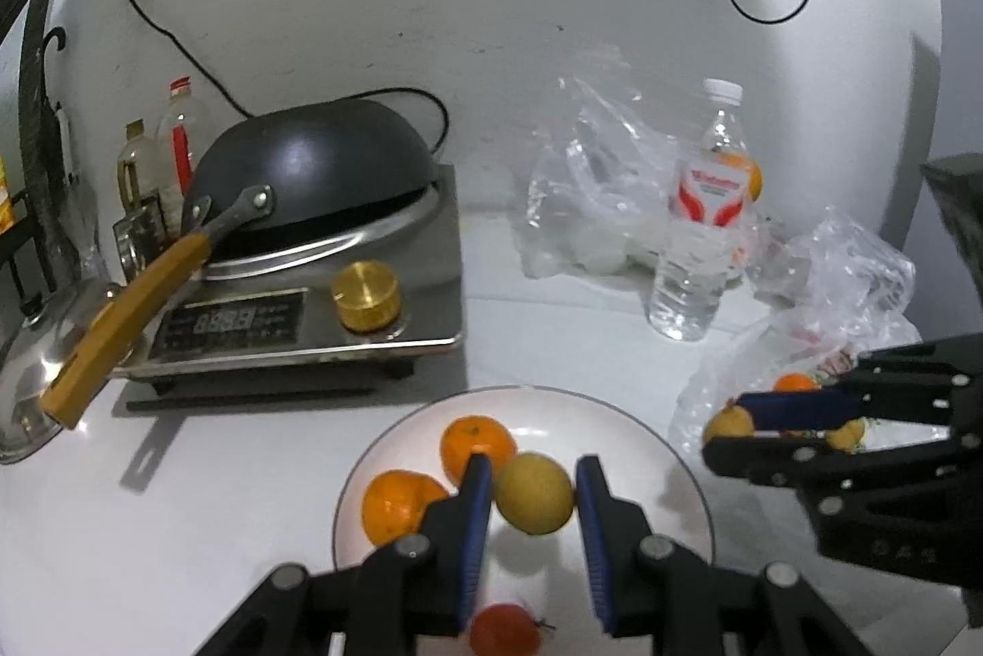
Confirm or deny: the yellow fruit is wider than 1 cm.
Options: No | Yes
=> Yes
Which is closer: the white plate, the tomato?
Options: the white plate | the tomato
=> the tomato
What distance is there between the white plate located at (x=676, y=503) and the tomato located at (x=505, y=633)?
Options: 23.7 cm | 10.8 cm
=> 10.8 cm
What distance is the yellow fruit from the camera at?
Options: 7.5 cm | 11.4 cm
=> 11.4 cm
